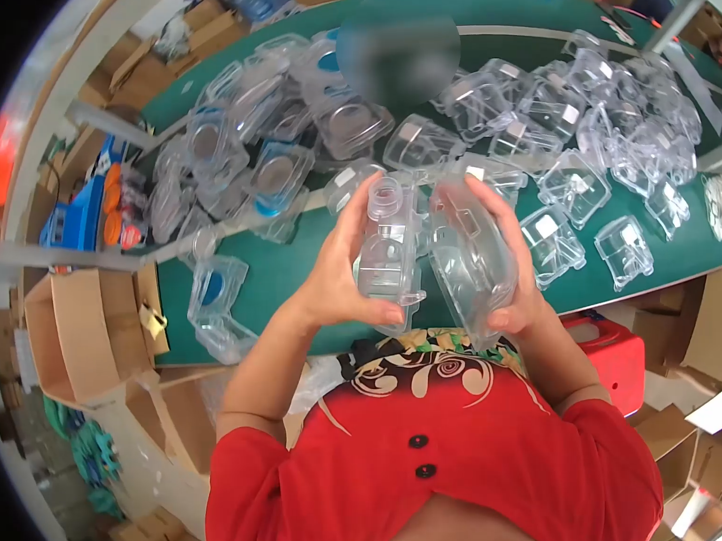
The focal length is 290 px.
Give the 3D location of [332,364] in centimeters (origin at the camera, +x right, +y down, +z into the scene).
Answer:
(-6.7, 20.2, 60.3)

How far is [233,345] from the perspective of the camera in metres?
0.53

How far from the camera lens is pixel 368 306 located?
0.22 metres

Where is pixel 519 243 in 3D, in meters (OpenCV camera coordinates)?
(0.128, -0.024, 0.210)

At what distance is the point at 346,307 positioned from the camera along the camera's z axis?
225 mm

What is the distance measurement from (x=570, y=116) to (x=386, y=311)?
1.845 feet

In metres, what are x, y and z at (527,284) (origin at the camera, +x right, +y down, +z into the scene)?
(0.138, 0.011, 0.212)

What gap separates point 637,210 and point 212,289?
3.190 feet

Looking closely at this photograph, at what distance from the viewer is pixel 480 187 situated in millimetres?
209

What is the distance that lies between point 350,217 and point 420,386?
6.72 inches

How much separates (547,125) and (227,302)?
2.634 feet

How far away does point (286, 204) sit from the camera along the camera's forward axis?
1.830 feet

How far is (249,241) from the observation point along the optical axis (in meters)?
0.64

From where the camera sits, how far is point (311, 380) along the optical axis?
1.910 feet

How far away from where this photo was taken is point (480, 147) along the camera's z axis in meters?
0.52

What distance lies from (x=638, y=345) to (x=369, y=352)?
2.889ft

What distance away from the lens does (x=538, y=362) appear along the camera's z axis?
0.27 meters
